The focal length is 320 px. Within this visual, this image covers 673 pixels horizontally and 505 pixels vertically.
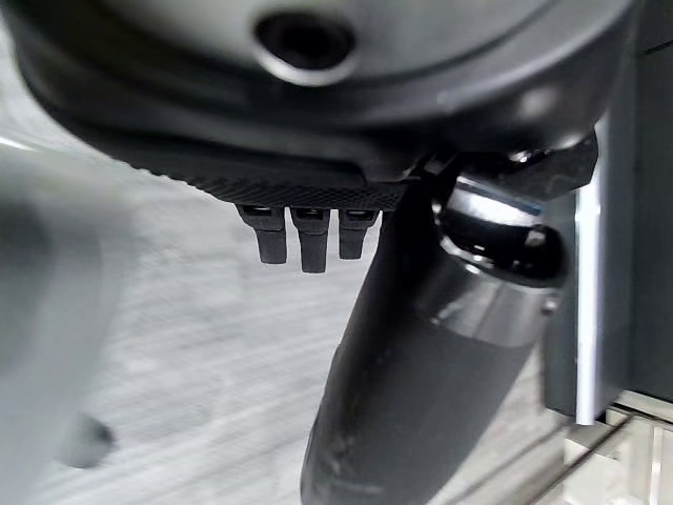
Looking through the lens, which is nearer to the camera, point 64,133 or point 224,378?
point 64,133

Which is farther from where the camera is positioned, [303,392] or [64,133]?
[303,392]

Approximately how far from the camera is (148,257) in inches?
22.12

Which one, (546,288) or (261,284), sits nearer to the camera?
(546,288)

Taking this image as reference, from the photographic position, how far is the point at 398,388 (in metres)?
0.07

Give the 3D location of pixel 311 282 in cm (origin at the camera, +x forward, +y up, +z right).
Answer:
(72.9, -4.2, -9.2)

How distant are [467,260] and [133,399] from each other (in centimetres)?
69.2

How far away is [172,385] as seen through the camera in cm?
59.3

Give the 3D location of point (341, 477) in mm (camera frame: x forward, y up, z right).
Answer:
(78, -52, -3)

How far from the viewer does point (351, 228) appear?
0.459ft

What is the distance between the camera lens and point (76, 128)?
2.17 inches

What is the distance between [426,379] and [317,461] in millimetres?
43

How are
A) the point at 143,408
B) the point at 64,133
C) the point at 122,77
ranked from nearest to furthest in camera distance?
1. the point at 122,77
2. the point at 64,133
3. the point at 143,408

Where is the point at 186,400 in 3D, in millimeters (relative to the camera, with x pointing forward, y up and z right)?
(606, -259, -315)

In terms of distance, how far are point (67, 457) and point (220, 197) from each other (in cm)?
69.6

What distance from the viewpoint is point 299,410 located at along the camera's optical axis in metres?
0.73

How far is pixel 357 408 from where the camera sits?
71 mm

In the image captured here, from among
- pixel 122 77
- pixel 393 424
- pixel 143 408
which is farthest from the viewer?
pixel 143 408

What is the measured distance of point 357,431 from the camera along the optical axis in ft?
0.24

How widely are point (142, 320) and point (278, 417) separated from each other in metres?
0.34

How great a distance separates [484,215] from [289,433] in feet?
2.59

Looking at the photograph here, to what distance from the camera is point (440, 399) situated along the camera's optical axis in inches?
2.52

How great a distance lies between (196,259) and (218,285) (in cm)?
6.4
